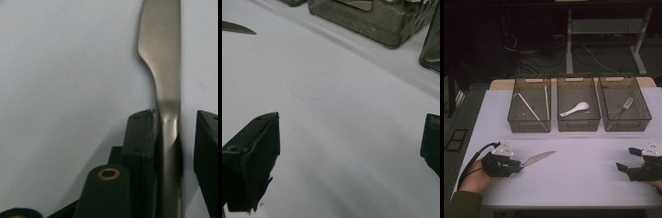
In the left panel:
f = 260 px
Is the knife at pixel x=161, y=44 at a shallower depth than the surface at x=183, y=170? True or false? Answer: false
depth from camera for the surface at x=137, y=88
I need it in inches. Round it. Answer: 5
The surface at x=21, y=22 or the surface at x=148, y=200, which one's closer? Answer: surface at x=148, y=200
